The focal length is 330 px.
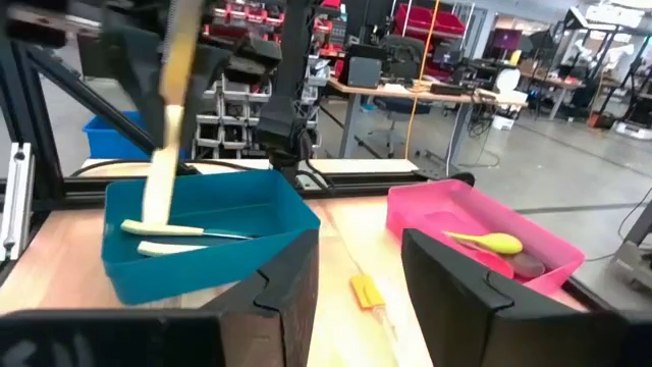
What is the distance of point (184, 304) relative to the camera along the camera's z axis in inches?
15.06

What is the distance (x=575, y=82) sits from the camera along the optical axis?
507.4 cm

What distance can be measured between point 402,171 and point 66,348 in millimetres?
789

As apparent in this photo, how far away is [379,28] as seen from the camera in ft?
14.405

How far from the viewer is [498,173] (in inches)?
130.76

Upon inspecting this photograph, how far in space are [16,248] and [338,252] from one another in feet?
1.348

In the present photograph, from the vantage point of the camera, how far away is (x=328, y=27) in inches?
88.06

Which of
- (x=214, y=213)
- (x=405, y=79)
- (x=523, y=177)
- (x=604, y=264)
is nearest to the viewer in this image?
(x=214, y=213)

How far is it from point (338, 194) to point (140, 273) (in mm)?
386

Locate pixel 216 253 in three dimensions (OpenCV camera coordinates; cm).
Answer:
(-13.0, 7.7, 38.8)

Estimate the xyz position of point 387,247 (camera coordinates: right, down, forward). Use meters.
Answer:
(0.099, 0.097, 0.536)

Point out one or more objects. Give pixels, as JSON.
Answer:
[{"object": "cream knife", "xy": [160, 184]}]

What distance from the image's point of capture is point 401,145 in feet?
11.553

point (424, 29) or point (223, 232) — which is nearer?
point (223, 232)

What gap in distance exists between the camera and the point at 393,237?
56.3 cm

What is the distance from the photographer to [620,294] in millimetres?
1941

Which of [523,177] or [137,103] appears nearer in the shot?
[137,103]

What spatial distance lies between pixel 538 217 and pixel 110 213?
2.981 metres
